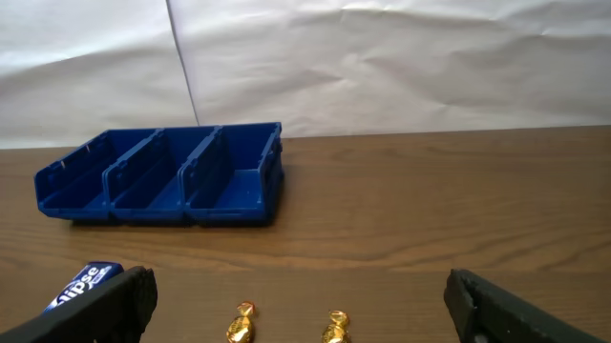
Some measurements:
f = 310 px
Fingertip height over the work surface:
170 mm
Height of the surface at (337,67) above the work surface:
128 mm
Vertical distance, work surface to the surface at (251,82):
112 mm
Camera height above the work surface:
247 mm
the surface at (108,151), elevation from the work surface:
56 mm
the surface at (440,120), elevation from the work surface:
21 mm
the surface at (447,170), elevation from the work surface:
0 mm
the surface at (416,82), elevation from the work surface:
95 mm
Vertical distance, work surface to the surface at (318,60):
142 mm
